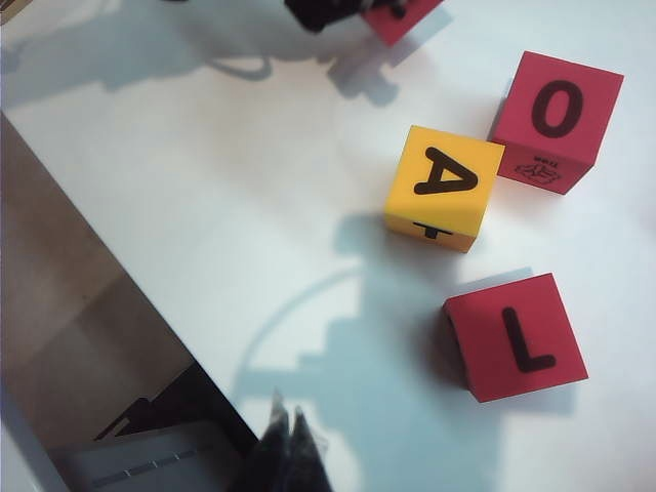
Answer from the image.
Horizontally in the camera view, the space between the pinkish-red block @ (559,105) and the red cube @ (391,28) lies on which side of the pinkish-red block @ (559,105), left or right?
Answer:
Left
Turning the camera which way, left or right, would succeed in moving the yellow block @ (441,190) toward the centre of the frame?
Answer:
Right
Which side of the pinkish-red block @ (559,105) would you tap to send it toward the middle of the picture, right or left?
Answer:
Right
In a sideways sweep starting at the far left edge of the camera view, does the gripper line up with the yellow block @ (441,190) before or after its current spot?
Answer:
After
